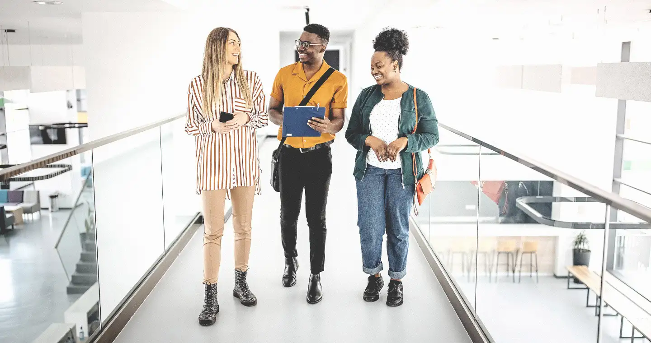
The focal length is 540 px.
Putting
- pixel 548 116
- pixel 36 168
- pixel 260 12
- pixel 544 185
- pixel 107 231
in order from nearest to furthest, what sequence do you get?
pixel 36 168
pixel 544 185
pixel 107 231
pixel 260 12
pixel 548 116

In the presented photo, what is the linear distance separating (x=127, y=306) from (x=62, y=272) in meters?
1.18

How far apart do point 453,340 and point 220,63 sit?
1.69m

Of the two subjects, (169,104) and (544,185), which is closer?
(544,185)

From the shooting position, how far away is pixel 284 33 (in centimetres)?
1689

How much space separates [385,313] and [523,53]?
536 inches

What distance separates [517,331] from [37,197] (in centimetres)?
364

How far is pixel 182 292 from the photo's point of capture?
308cm

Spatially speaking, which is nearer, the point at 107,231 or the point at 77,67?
the point at 107,231

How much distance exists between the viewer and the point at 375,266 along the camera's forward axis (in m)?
2.91

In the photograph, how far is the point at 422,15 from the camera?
708cm

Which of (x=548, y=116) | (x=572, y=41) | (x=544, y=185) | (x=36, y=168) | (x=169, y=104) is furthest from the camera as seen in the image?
(x=548, y=116)

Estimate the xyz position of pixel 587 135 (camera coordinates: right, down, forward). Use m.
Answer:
(7.27, -1.01, 15.02)

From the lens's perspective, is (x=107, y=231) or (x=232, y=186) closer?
(x=232, y=186)

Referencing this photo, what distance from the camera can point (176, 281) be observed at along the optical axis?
10.6 ft

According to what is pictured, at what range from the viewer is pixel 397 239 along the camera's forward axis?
2824 millimetres

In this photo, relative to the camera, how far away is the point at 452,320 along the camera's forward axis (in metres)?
2.76

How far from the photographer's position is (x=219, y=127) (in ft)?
8.23

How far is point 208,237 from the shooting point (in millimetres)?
2678

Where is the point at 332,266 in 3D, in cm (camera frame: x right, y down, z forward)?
(5, 62, 351)

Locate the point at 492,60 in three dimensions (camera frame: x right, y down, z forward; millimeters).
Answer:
(4702, -3115, 15164)

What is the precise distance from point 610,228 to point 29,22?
9.16 metres

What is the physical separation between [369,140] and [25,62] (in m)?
16.1
